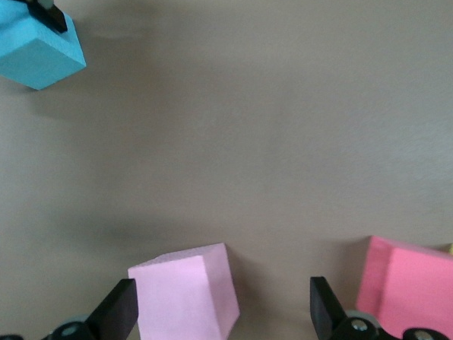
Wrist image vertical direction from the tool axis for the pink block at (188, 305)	Down.
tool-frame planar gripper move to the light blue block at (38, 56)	0.175 m left, 0.155 m up.
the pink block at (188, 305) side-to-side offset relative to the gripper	0.027 m left.
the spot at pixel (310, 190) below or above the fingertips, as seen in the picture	Above.
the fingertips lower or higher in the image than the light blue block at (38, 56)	Lower.
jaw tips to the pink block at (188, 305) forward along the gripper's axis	0.035 m.
